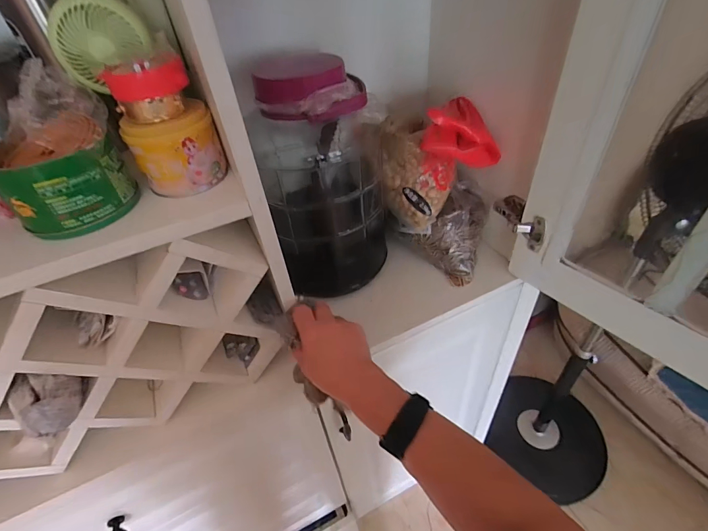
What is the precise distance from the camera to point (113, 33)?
34.5 centimetres

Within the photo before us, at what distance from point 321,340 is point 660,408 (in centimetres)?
125.8

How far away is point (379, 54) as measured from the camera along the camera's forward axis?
0.656 meters

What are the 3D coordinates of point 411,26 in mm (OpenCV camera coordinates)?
(101, -416, 637)

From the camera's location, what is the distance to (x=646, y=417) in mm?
1197

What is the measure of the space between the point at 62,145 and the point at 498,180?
59.0 cm

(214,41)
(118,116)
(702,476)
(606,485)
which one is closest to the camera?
(214,41)

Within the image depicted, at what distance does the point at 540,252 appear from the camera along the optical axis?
57.9cm

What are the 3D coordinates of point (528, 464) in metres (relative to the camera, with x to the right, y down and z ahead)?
(0.587, 0.669, 1.239)

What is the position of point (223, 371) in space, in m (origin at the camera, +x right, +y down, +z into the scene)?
(-0.180, 0.147, 0.507)

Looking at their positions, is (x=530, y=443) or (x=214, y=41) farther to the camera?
(x=530, y=443)

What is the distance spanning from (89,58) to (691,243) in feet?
2.156

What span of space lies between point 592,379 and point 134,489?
1438mm

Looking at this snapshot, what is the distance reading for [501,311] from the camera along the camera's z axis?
705mm

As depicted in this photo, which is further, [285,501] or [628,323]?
[285,501]

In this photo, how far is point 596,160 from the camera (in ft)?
1.458

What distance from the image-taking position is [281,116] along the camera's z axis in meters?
0.469

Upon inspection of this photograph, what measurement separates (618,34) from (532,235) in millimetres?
281

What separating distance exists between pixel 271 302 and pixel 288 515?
65.5cm

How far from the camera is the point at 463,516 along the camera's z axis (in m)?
0.331

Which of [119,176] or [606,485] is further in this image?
[606,485]

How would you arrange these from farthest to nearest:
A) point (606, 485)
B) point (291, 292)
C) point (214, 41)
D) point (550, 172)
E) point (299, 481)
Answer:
point (606, 485) > point (299, 481) > point (550, 172) > point (291, 292) > point (214, 41)

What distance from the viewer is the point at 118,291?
0.389 m
